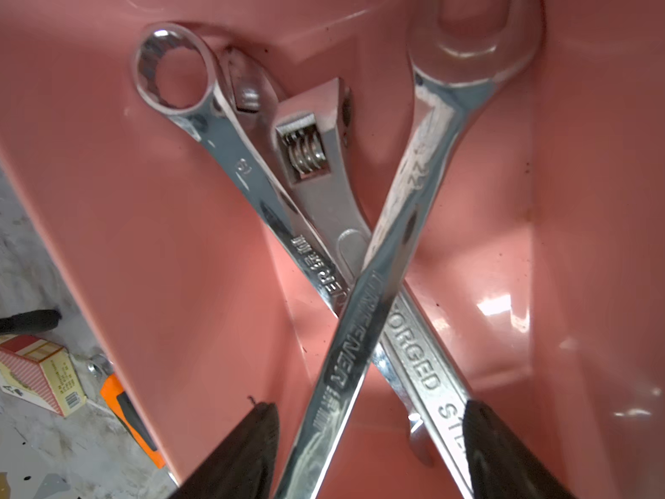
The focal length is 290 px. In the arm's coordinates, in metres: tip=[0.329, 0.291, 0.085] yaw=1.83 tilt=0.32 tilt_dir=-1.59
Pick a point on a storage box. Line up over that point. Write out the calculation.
Storage box: pixel (48, 381)
Where the gripper would land: (391, 364)
Error right in the picture: about -0.328 m
Error up in the picture: about -0.119 m
Picture right, in the arm's axes = (cos(yaw), sin(yaw)) = (cos(1.83), sin(1.83)) = (-0.256, 0.967)
Picture up, in the arm's axes = (-sin(yaw), cos(yaw)) = (-0.967, -0.256)
Move = error right * picture right + error up * picture up = -0.328 * (-0.256, 0.967) + (-0.119) * (-0.967, -0.256) = (0.199, -0.287) m
Goal = tip + move = (0.329, 0.291) + (0.199, -0.287) = (0.528, 0.004) m
Distance to move = sqrt(0.199^2 + (-0.287)^2) = 0.349 m
Already lined up (within 0.02 m)? 0.349 >= 0.02, so no
